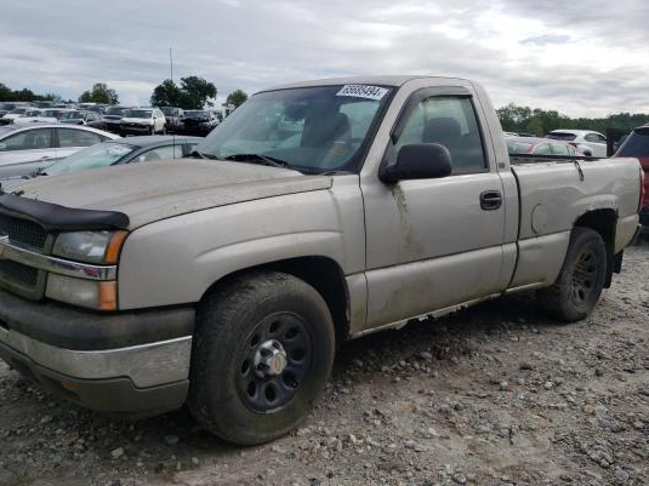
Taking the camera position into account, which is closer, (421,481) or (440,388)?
(421,481)

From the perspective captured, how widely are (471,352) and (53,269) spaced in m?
2.95

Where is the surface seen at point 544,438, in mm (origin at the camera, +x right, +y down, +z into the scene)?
(1138, 1012, 3346)

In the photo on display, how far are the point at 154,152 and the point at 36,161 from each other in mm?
3495

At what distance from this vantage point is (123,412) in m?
2.73

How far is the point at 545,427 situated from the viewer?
3.47 metres

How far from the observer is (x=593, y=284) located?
534cm

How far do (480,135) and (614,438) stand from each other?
2006 millimetres

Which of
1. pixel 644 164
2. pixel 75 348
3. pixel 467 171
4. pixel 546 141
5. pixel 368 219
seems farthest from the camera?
pixel 546 141

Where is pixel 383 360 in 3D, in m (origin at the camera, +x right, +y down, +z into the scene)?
(0.40, 0.79, 4.33)

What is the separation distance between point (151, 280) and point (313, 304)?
0.86 m

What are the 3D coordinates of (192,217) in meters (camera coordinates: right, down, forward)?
(-0.57, -0.11, 2.75)

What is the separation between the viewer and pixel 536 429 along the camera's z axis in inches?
135

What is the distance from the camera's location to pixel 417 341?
4695 millimetres

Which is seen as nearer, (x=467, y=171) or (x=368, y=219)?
(x=368, y=219)

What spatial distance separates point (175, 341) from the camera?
270 cm

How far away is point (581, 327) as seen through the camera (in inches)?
204

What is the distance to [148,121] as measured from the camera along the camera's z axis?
3059cm

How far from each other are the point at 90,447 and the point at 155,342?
90 centimetres

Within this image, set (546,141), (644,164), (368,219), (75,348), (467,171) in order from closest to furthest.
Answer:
(75,348) < (368,219) < (467,171) < (644,164) < (546,141)

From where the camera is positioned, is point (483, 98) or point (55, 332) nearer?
point (55, 332)

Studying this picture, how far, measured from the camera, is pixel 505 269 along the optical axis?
4.30 m

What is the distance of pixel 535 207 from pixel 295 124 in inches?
70.7
